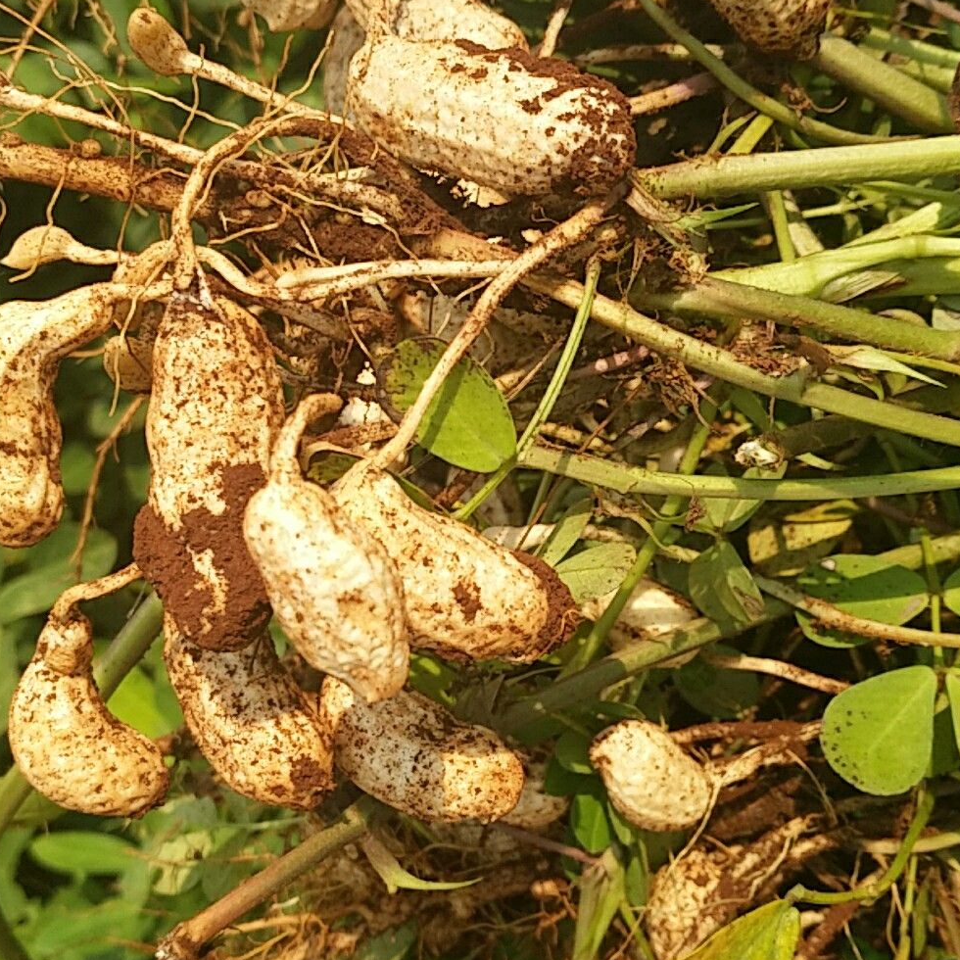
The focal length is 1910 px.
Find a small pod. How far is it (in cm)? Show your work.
Position in the image: (206, 466)
Edges: (206, 289), (206, 647)
Apparent size = 647 − 289 = 358 px
True size ≈ 3.9 cm
Depth = focal length × true size ÷ apparent size = 1910 × 3.9 ÷ 358 = 20.8 cm
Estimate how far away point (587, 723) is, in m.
0.246
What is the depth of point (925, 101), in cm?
24.0
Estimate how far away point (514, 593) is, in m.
0.204
